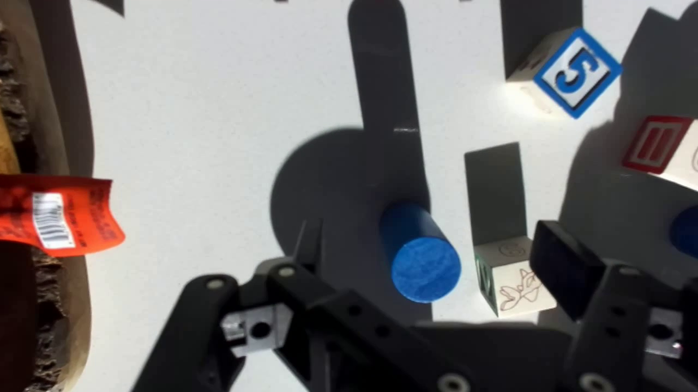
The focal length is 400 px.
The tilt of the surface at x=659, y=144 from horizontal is 89°.
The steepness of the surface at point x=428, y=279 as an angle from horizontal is 0°.
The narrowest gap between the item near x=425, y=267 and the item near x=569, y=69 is 0.072 meters.
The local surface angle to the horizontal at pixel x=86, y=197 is 6°.
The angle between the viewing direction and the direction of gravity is 14°.
